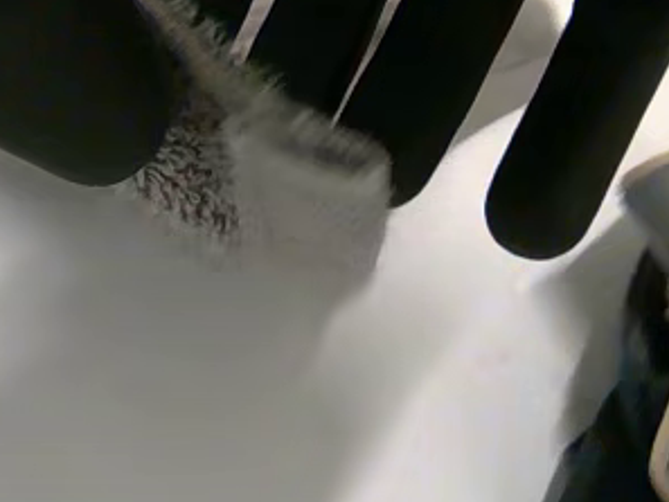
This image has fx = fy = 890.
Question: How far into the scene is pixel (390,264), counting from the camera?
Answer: 266 mm

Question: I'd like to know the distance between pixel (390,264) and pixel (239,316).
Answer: 63 mm

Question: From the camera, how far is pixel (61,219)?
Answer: 205 mm

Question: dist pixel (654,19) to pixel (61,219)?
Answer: 137 mm

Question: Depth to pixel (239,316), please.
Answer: 219 mm

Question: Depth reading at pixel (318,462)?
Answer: 207 mm

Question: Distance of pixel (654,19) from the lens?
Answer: 122 mm

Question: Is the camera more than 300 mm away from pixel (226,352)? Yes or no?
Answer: No

